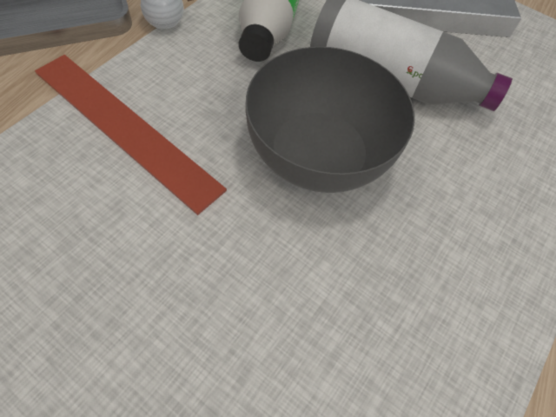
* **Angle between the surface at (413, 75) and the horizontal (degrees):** 74
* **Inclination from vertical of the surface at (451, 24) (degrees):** 0
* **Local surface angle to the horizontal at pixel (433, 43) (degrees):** 15
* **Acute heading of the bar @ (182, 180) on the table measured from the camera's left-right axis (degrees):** 42
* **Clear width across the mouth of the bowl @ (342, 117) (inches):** 4.8
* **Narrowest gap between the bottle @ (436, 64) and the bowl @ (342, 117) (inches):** 1.0
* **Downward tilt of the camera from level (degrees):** 60
